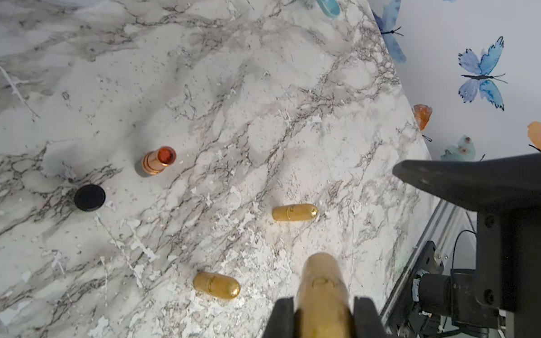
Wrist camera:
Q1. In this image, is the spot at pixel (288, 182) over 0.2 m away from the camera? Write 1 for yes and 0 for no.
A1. 1

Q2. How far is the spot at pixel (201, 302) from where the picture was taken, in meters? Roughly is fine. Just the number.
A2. 0.34

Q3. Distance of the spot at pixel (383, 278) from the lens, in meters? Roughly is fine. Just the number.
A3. 0.51

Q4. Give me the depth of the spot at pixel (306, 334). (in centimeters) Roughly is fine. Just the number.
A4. 8

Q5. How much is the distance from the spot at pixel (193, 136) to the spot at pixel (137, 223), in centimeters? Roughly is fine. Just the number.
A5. 10

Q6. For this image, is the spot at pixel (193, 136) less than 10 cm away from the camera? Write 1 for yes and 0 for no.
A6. 0

